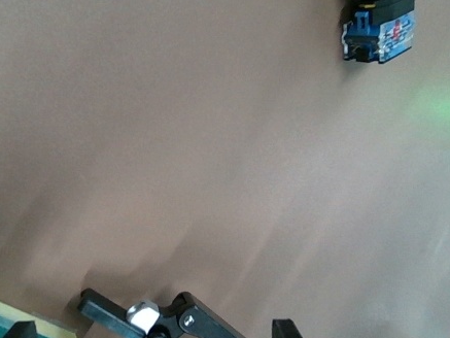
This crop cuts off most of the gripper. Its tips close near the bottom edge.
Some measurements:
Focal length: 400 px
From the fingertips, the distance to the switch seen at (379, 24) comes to 22.3 cm.
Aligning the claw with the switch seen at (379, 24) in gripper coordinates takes 13.5 cm right and 14.7 cm up.
